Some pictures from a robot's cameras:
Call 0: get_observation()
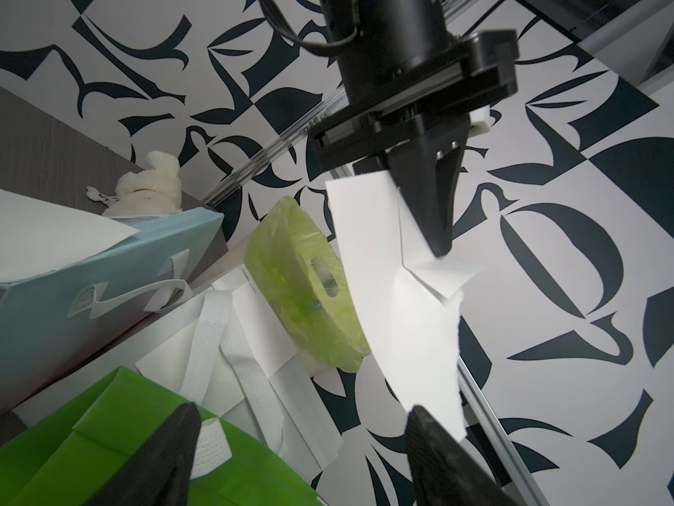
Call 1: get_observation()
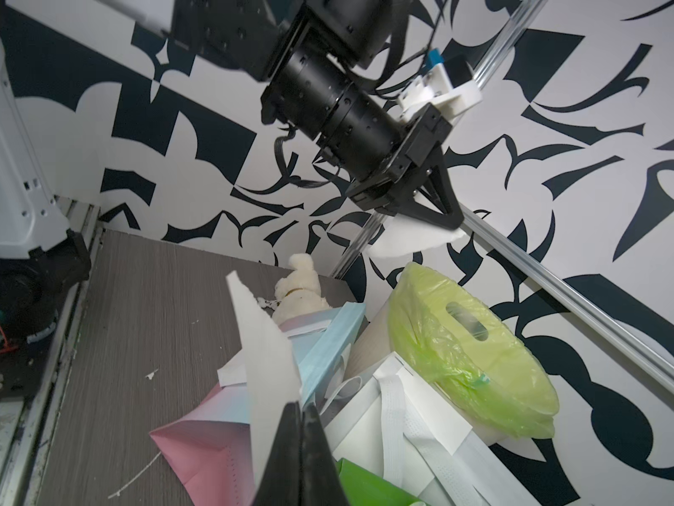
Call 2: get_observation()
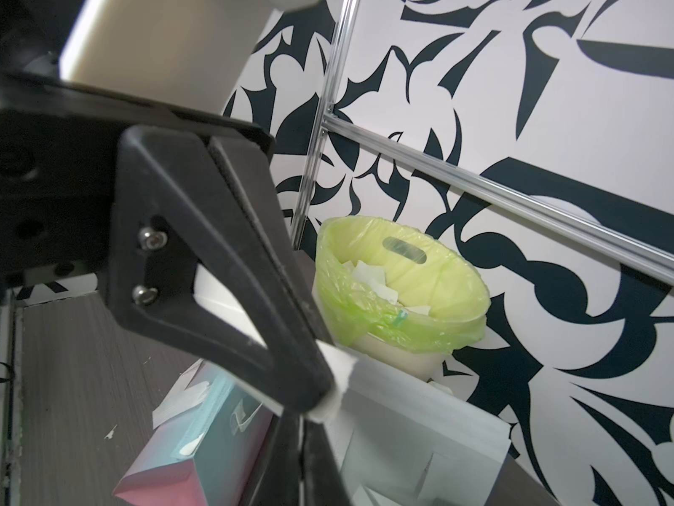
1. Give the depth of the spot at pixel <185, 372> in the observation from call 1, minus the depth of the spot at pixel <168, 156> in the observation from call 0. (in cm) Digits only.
-10.6
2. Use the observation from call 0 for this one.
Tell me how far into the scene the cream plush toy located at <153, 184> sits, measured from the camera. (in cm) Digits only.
48.3
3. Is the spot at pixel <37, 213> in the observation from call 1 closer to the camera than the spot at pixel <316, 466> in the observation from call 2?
no
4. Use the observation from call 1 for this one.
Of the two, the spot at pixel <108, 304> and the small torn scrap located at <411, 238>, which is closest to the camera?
small torn scrap located at <411, 238>
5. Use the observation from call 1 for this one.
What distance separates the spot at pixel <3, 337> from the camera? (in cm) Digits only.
30.7
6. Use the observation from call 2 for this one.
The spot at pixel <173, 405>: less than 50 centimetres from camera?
yes
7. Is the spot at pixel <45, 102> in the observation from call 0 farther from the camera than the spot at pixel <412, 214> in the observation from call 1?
yes
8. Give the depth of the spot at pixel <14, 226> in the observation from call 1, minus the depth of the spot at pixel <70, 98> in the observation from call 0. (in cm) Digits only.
-25.8
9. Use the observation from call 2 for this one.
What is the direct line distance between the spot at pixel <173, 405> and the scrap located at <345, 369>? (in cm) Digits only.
32.6
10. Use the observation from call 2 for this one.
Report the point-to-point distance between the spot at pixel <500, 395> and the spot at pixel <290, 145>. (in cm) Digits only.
75.5
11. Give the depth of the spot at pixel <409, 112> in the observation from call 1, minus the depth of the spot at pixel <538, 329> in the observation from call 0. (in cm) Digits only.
-29.1
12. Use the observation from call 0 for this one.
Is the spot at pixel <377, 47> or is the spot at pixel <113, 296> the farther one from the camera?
spot at pixel <113, 296>
